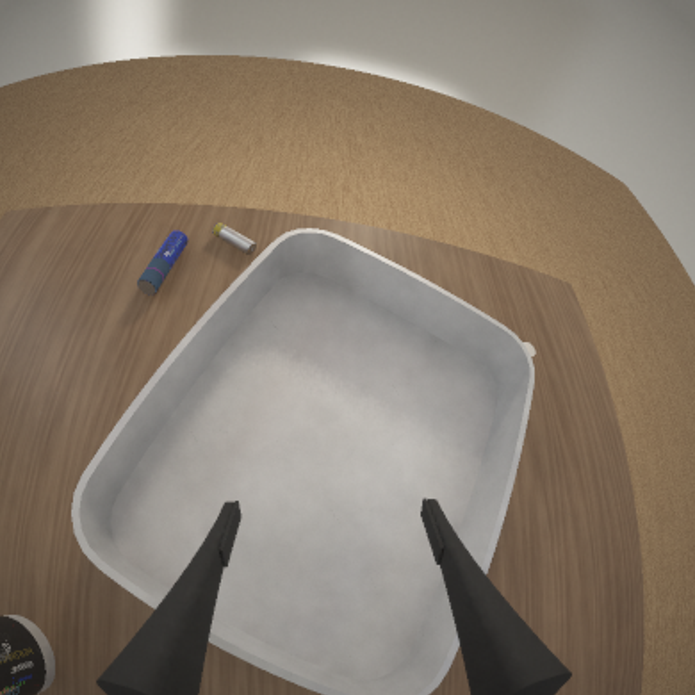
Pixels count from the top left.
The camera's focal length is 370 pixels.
measured depth of the bin @ (319, 466) (metres): 0.259
estimated depth of the battery @ (163, 262) (metres): 0.309
the spot at pixel (576, 289) camera distance (metres): 1.979
est. distance the spot at pixel (355, 492) to the bin @ (319, 466) (metres): 0.033
the spot at pixel (211, 166) depth from viewpoint (metres): 1.796
